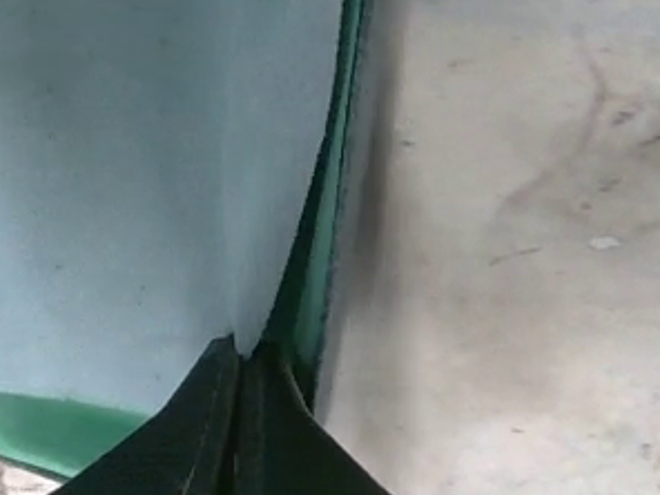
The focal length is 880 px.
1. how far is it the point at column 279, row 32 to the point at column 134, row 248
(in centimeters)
Approximately 4.7 centimeters.
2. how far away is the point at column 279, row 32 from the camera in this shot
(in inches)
Approximately 4.9 inches.
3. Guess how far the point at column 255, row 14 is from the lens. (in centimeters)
Approximately 12.4 centimeters.
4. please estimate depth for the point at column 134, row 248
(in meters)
Approximately 0.148 meters.
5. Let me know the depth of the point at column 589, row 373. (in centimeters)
Approximately 15.4 centimeters.
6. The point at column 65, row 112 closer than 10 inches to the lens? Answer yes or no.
Yes.
